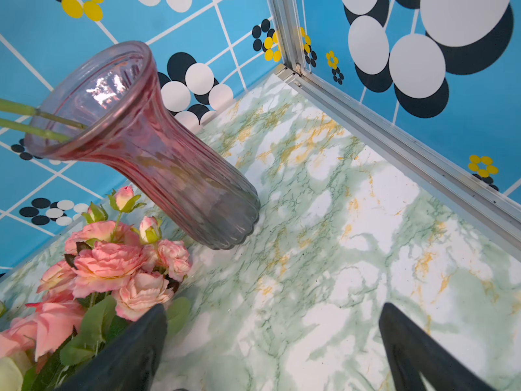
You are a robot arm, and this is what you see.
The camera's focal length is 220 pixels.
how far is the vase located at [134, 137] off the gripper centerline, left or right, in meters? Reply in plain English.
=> The lateral move that lines the hand up with the vase located at [134, 137] is 0.091 meters to the left.
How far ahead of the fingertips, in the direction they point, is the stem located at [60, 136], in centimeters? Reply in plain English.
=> Along where the gripper points, the separation between its tips and the stem located at [60, 136] is 7.3 centimeters.
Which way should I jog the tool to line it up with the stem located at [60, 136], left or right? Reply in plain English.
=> With respect to the fingers, the stem located at [60, 136] is located on the left.
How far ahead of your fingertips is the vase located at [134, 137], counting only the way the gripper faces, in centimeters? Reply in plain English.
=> Only counting the approach direction, the vase located at [134, 137] is forward of the fingertip plane by 8.4 centimeters.
